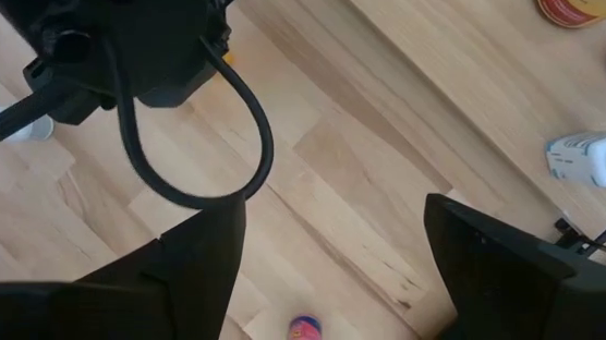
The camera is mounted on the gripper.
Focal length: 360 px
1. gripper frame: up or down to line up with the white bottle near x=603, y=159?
Down.
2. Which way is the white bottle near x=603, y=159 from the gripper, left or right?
Right.
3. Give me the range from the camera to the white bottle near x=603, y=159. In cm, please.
~26.0 centimetres.
